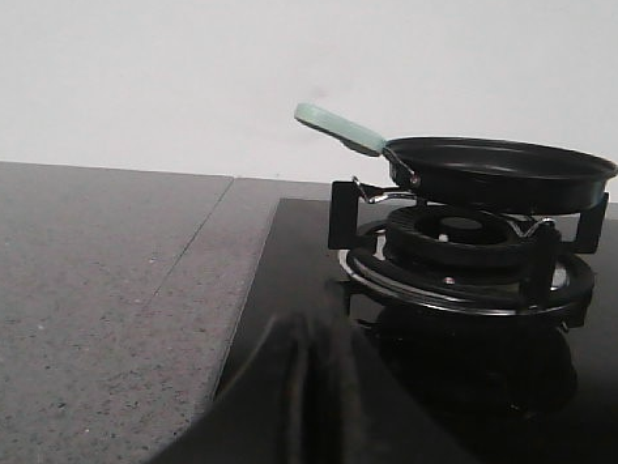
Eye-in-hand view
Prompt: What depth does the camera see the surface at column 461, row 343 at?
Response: 36.8 cm

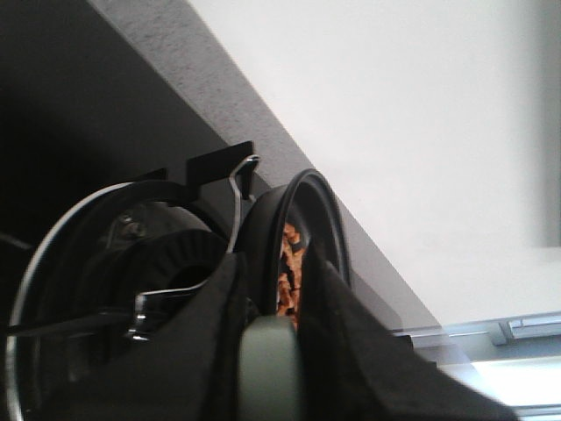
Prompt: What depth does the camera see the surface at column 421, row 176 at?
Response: 57.5 cm

